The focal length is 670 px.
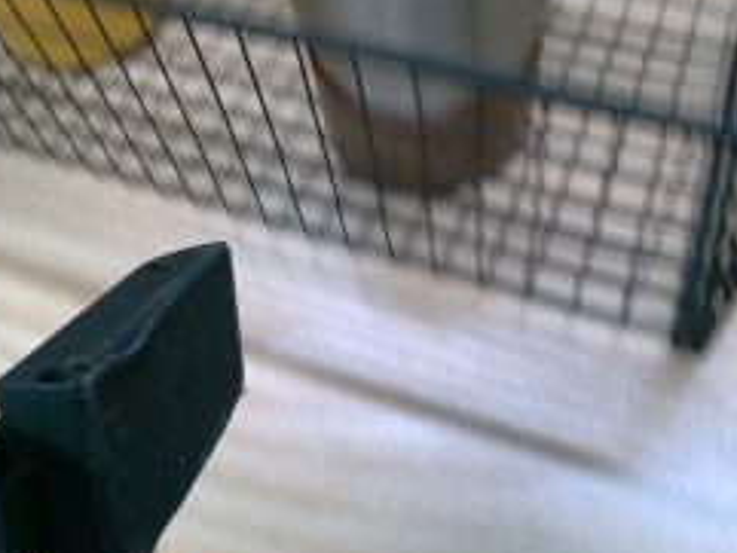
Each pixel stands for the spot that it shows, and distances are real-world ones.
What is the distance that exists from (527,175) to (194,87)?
12.6 centimetres

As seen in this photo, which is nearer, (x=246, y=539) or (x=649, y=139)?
(x=246, y=539)

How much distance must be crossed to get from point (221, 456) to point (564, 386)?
0.284 ft

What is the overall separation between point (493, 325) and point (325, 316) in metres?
0.047

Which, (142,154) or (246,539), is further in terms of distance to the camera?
(142,154)

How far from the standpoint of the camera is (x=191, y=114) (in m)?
0.240

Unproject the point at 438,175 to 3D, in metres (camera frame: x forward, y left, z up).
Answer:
(0.199, -0.022, 0.030)

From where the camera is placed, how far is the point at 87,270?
0.209 meters

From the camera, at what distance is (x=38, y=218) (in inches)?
8.81

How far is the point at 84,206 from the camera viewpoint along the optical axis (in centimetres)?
22.4

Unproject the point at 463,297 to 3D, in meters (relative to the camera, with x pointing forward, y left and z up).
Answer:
(0.185, -0.027, -0.006)

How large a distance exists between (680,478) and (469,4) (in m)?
0.123

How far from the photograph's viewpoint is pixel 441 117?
177 millimetres

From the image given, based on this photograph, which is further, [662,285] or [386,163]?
[386,163]

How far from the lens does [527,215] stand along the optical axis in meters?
0.196

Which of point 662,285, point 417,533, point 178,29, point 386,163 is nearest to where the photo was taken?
point 417,533

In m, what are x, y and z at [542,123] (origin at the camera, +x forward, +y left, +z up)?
(0.212, -0.057, 0.050)

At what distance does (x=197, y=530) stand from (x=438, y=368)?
0.224 ft

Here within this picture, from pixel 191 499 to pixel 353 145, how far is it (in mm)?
105

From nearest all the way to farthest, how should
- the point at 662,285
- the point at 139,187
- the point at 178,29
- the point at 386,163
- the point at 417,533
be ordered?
the point at 417,533, the point at 662,285, the point at 386,163, the point at 139,187, the point at 178,29

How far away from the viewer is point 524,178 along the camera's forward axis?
0.668 feet

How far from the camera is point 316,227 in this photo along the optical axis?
0.674 ft

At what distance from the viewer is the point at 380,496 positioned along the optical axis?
15.8 cm
